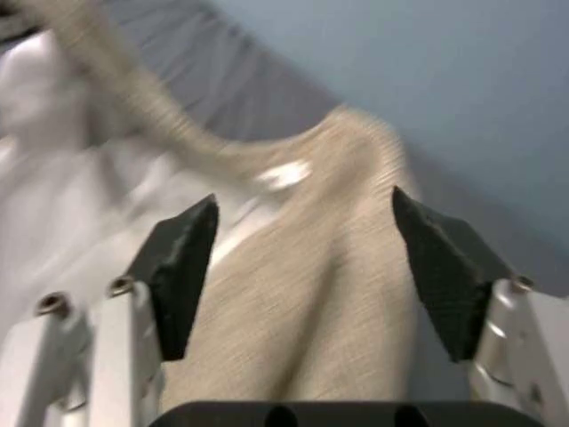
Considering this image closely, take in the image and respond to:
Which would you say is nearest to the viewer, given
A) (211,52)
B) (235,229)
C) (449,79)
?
(235,229)

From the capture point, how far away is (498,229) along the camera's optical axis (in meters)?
0.412

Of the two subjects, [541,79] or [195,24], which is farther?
[195,24]

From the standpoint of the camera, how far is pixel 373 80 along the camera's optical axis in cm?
50.5

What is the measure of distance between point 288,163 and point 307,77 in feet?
1.079

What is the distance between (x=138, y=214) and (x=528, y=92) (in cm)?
49.1

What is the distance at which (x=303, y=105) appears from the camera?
1.721 ft

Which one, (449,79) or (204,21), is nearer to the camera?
(449,79)

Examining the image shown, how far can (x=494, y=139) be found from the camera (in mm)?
414

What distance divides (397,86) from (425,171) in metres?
0.115

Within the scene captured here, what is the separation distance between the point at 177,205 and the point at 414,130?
0.395 metres

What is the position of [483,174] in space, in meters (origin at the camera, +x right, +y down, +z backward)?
(0.313, -0.046, -0.443)

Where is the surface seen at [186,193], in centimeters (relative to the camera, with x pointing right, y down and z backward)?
(-10.8, -1.8, -32.7)

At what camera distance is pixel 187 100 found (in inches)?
19.63

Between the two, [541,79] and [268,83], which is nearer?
[541,79]

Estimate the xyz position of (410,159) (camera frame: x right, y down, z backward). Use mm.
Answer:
(214, -68, -479)

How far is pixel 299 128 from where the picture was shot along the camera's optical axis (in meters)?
0.483

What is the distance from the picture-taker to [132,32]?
0.596m

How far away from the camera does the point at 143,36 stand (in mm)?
593

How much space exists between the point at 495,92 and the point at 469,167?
93 millimetres

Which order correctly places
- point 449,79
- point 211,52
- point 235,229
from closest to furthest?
point 235,229
point 449,79
point 211,52

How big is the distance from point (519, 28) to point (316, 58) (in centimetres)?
31.6

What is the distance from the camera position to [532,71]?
35.8 cm
